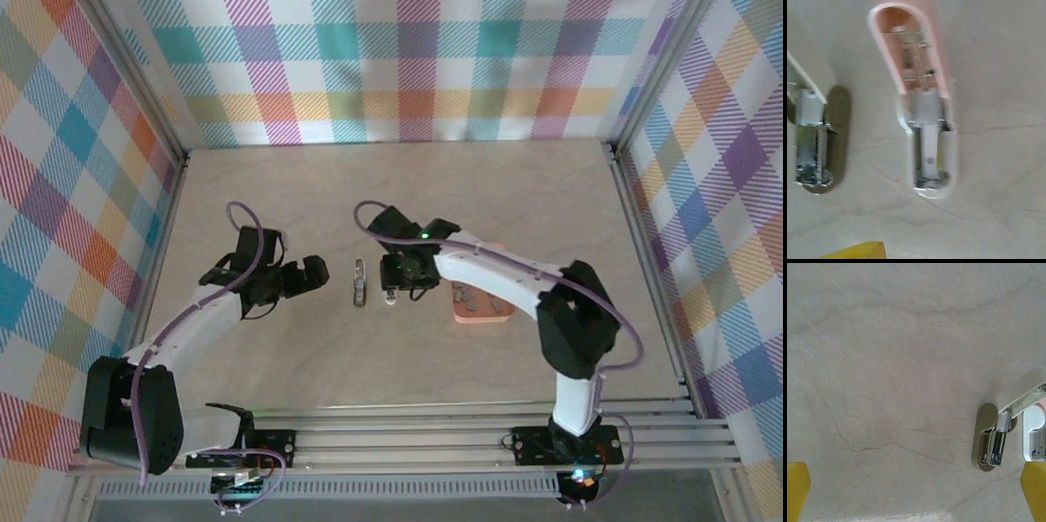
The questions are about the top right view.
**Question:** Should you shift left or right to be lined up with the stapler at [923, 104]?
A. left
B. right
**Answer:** A.

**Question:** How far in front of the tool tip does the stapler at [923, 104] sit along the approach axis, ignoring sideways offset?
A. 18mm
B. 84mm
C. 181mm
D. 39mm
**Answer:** B.

